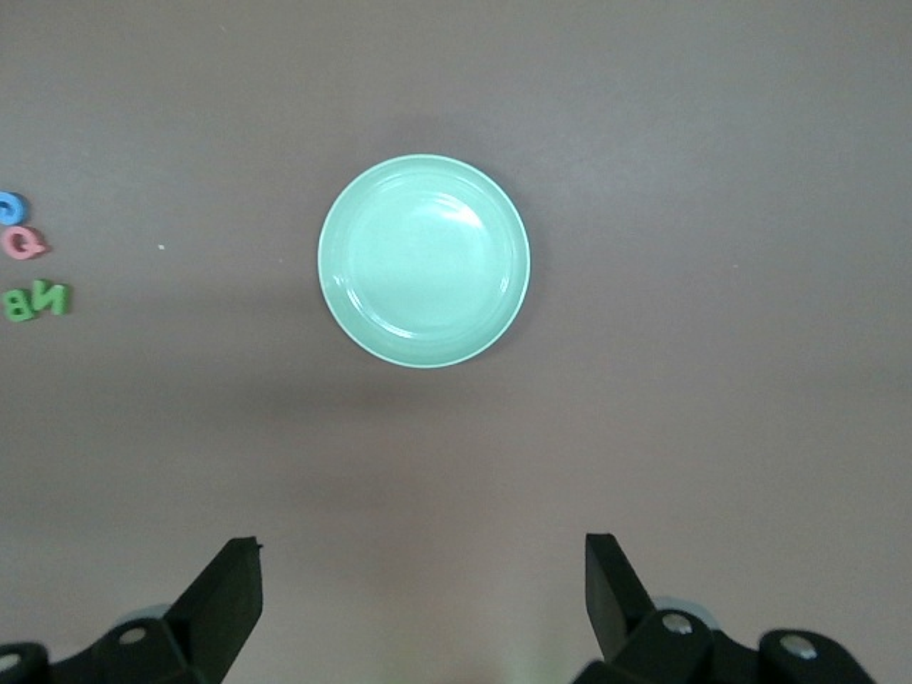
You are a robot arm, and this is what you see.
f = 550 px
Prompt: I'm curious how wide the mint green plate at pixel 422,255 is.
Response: ~198 millimetres

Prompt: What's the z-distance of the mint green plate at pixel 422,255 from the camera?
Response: ~534 millimetres

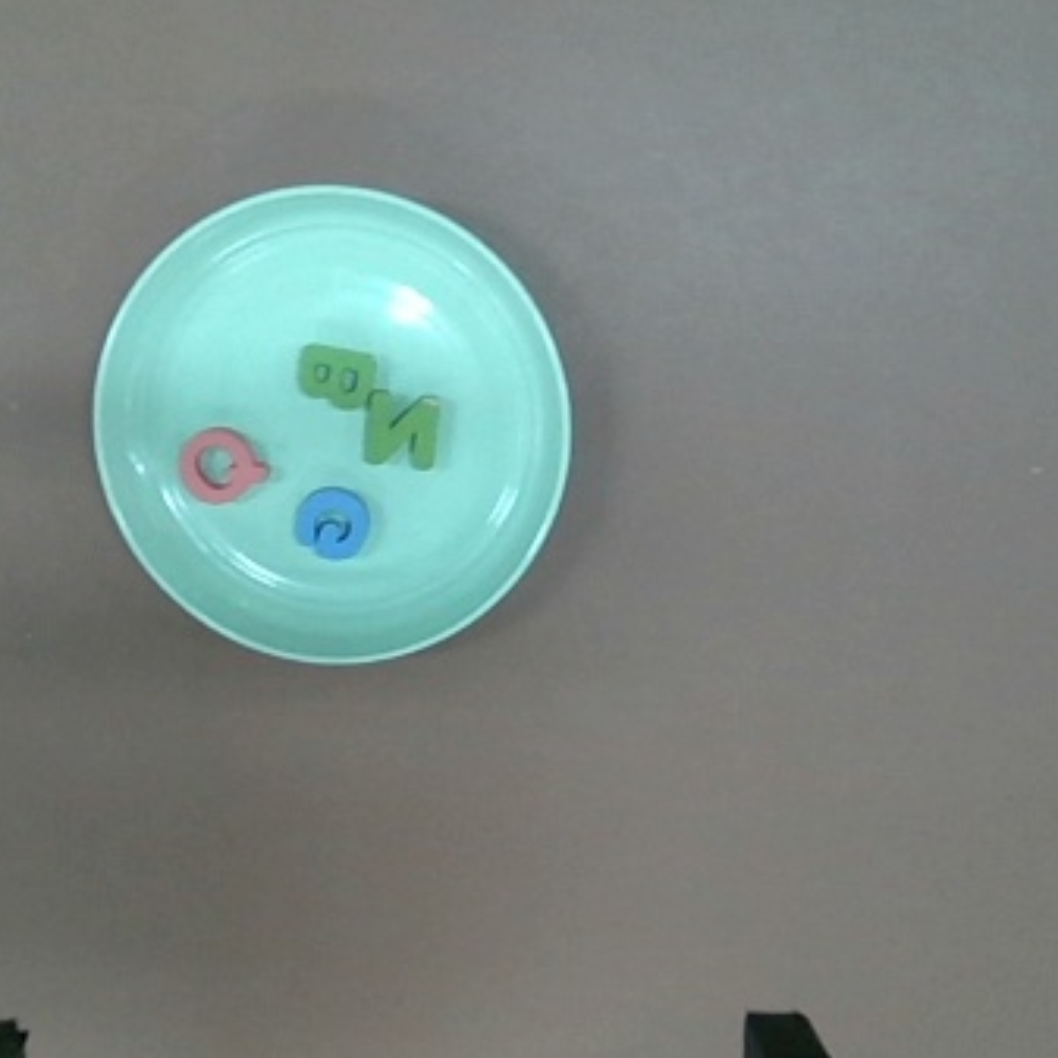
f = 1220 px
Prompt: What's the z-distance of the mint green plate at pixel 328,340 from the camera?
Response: ~515 millimetres

